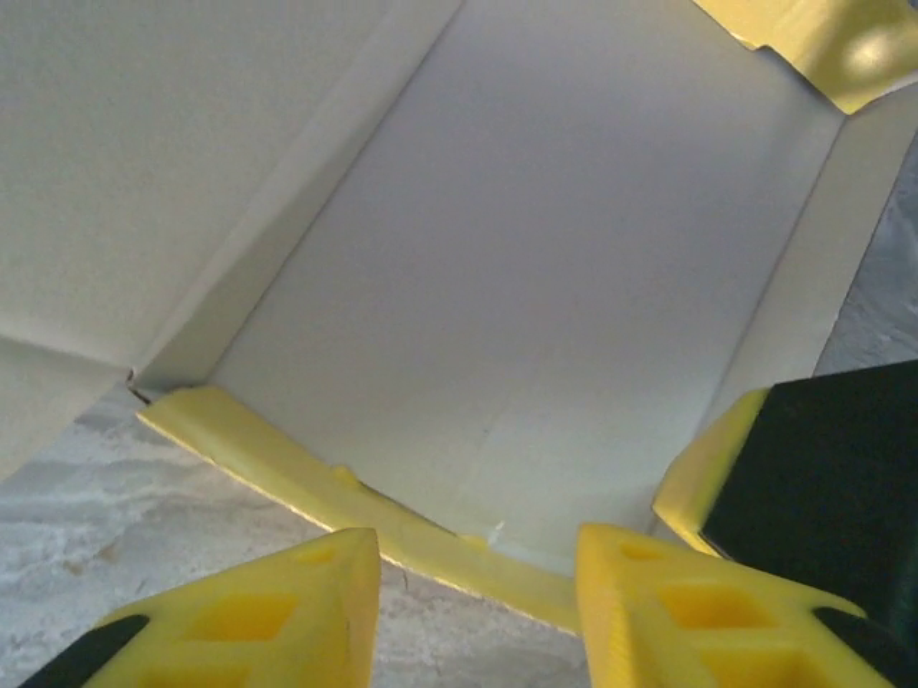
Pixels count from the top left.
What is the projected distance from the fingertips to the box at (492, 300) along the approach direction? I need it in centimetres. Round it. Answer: 9 cm
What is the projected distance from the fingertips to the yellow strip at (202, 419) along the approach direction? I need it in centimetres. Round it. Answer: 4 cm
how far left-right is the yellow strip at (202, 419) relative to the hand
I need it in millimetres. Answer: 65 mm left
